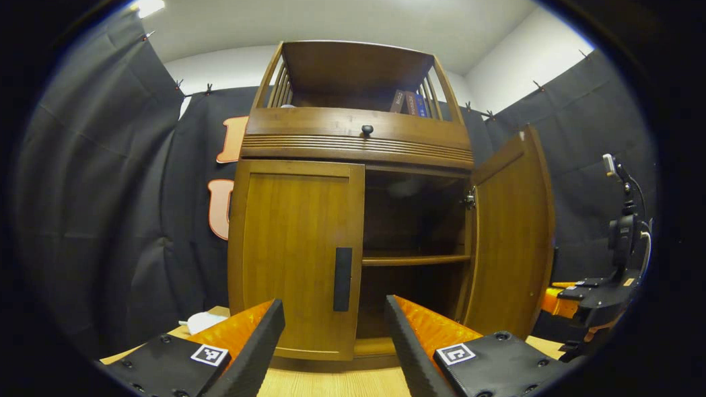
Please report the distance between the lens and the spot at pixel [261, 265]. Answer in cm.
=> 40 cm
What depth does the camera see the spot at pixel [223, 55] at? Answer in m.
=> 1.54 m
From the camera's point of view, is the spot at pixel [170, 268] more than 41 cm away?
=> yes
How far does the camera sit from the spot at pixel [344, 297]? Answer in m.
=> 0.38 m
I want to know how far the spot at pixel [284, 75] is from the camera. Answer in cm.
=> 71 cm
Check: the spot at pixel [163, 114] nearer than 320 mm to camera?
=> no
